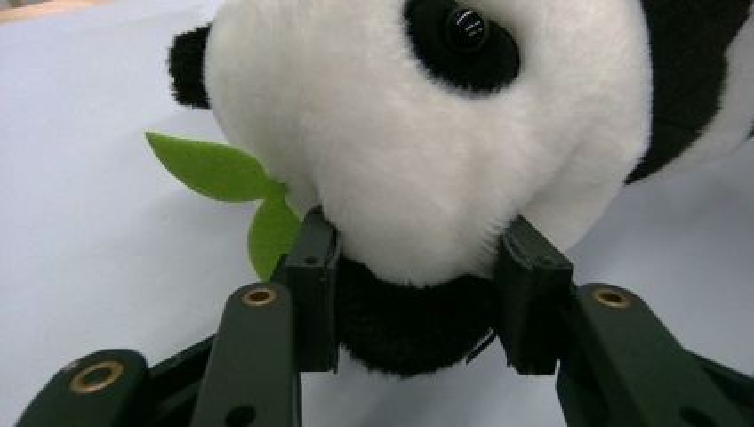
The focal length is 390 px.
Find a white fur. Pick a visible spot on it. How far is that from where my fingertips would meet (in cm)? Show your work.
Where the fingertips would meet: pixel (412, 235), depth ≈ 11.2 cm
White fur: pixel (422, 162), depth ≈ 9.7 cm
Forward = object depth - fingertip depth = 9.7 - 11.2 = -1.5 cm
Right of the fingertips ≈ 0.1 cm
Down from the fingertips ≈ -1.9 cm
Straight-line distance = sqrt(forward^2 + right^2 + down^2) = sqrt((-1.5)^2 + 0.1^2 + (-1.9)^2) = 2.4 cm
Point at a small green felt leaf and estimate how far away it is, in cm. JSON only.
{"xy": [221, 173], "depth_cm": 11.0}
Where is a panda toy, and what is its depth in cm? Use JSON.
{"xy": [441, 118], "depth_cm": 9.5}
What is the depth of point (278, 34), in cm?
9.5
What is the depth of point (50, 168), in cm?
16.5
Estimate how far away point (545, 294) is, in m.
0.071
